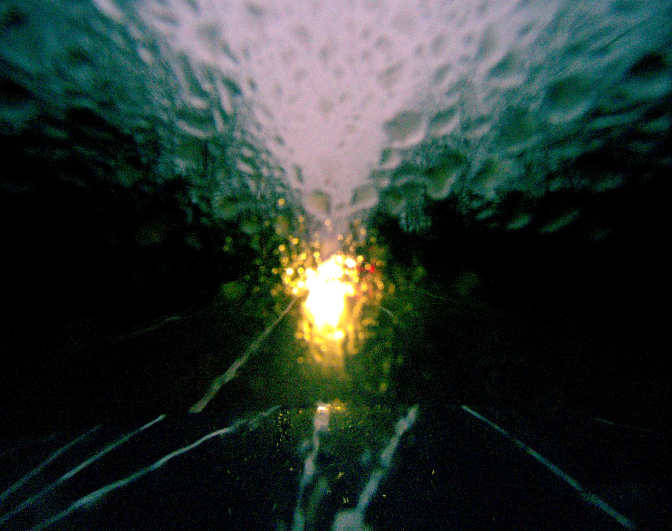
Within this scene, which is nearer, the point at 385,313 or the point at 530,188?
the point at 385,313

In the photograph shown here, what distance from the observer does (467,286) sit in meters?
21.3

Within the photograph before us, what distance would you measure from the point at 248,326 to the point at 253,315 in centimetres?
193

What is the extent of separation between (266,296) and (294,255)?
174 feet

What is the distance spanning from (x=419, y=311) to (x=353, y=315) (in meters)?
2.55

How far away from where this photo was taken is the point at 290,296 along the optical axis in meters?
15.6

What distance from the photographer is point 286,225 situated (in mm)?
45933

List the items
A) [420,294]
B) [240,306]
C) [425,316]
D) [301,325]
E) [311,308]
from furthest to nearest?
[420,294] → [240,306] → [311,308] → [425,316] → [301,325]

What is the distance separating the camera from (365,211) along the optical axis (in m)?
71.7

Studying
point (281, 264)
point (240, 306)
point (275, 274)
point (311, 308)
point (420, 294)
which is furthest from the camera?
point (281, 264)

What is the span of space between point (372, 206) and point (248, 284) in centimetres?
4914

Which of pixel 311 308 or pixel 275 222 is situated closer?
pixel 311 308

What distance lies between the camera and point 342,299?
1305cm

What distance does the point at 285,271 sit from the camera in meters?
53.7

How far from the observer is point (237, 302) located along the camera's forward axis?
14469 millimetres

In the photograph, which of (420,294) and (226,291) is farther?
(226,291)

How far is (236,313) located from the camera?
420 inches

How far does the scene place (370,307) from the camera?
10453mm

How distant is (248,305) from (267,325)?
5298mm

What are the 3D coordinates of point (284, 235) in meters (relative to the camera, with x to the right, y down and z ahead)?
(-10.04, -5.82, 53.18)

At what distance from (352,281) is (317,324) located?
61.0 ft

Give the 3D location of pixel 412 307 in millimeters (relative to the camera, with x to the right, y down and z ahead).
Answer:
(2925, 1626, 10565)

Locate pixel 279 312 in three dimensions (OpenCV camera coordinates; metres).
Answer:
(-2.10, 1.76, 10.05)
